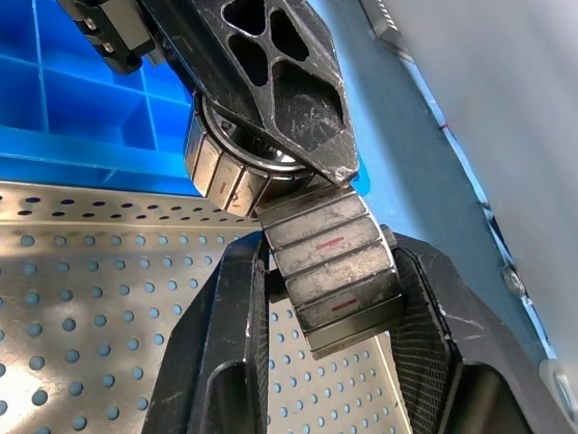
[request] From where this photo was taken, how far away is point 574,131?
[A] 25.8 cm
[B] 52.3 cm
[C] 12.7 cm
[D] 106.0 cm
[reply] [B]
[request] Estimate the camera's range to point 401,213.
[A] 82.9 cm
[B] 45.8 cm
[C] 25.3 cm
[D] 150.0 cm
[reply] [B]
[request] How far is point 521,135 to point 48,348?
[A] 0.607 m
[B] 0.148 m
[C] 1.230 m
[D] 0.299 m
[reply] [A]
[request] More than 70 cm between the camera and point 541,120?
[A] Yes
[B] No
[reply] [B]
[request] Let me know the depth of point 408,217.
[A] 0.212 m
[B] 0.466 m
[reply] [B]
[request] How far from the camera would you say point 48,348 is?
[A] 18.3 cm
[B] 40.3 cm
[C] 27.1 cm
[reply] [A]
